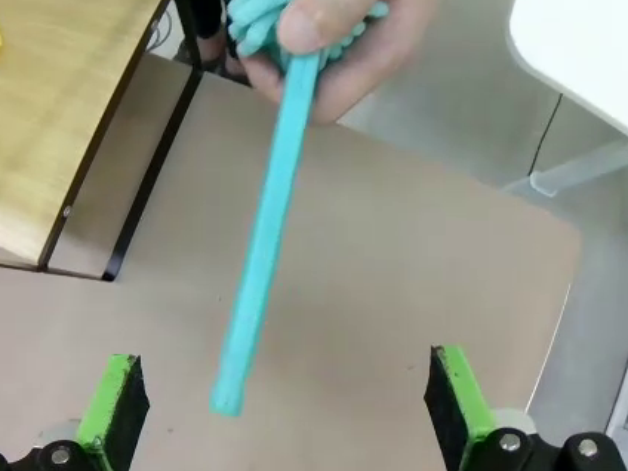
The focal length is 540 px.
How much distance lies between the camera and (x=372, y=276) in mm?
463

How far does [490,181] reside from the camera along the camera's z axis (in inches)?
56.38

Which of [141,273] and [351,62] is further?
[141,273]

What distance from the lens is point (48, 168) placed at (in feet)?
0.928

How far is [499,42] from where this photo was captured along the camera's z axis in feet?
4.868

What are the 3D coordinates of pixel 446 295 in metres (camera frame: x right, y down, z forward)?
(0.119, 0.054, 0.469)

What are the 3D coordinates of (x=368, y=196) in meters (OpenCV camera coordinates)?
(0.048, -0.034, 0.469)

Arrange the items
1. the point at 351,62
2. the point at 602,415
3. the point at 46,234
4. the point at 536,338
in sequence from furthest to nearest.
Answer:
1. the point at 602,415
2. the point at 536,338
3. the point at 46,234
4. the point at 351,62

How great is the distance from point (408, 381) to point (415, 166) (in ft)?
0.626

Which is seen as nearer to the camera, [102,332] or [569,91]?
[102,332]

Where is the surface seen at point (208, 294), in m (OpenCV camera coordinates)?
(-0.089, 0.050, 0.445)

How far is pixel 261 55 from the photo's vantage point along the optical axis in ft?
0.621

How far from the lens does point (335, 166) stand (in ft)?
1.534

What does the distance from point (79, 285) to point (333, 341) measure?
22.6 cm

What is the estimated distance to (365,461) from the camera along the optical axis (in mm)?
447

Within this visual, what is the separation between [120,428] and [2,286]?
1.271 ft

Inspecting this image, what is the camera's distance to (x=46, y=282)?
42.9cm

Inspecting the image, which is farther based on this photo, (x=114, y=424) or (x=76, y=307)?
(x=76, y=307)

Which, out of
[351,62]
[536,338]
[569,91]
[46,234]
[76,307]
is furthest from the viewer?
[569,91]

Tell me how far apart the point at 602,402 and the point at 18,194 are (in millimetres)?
1633

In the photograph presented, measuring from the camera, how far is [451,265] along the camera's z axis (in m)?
0.472

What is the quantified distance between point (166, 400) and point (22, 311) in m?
0.151

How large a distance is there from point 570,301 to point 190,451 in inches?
51.57
